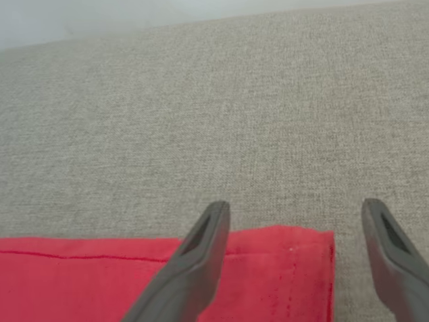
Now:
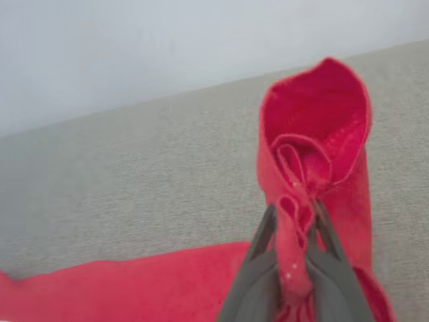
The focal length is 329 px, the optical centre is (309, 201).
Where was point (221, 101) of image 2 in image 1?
[189, 52]
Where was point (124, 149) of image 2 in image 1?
[14, 128]
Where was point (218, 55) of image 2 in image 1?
out of view
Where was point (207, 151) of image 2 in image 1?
[151, 152]
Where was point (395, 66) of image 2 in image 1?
out of view
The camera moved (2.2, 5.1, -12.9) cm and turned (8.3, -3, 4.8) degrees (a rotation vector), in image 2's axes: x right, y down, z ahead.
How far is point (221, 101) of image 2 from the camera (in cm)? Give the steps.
Match in image 1: (189, 52)
Lens distortion: small
With the camera's turn undone = (189, 52) rotated by (-8.3, 3, -4.8) degrees = (204, 117)
Parallax in x = 204 - 221 = -17 px
Pixels from centre = 204 - 309 = -105 px
Depth = (focal length × move right - pixels from centre × move ahead) / parallax = (329 × 2.2 - (-105) × (-12.9)) / (-17) = (723.8 - 1354.5) / (-17) = -630.7 / (-17) = 37.1 cm
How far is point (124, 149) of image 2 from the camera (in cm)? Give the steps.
Match in image 1: (14, 128)
Lens distortion: too large to triangulate
Depth by eye ≈ 32.5 cm
